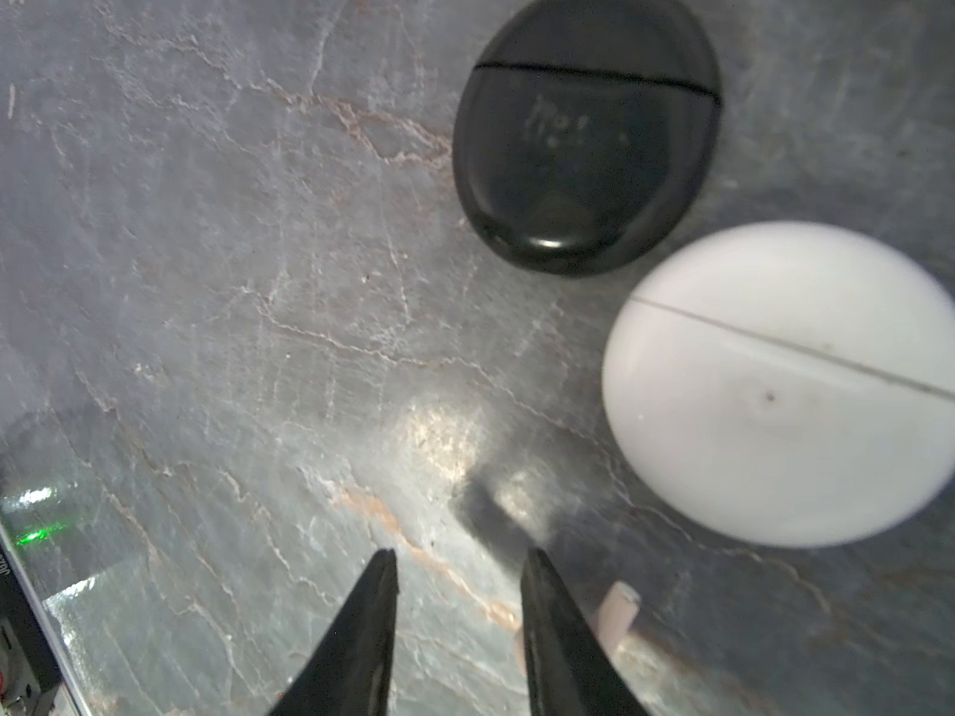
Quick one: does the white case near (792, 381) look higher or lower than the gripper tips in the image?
In the image, the white case near (792, 381) appears higher than the gripper tips.
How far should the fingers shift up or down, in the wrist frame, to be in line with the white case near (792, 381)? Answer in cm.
A correction of 5.5 cm up.
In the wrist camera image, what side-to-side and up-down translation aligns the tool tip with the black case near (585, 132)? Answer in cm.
Go 2.3 cm right and 8.6 cm up.
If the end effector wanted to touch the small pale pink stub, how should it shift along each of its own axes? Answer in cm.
3.8 cm right, 0.7 cm down and 0.4 cm back, gripper frame.
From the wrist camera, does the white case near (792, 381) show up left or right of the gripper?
Going by the photo, right.
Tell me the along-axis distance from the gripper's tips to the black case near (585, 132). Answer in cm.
1.6 cm ahead.
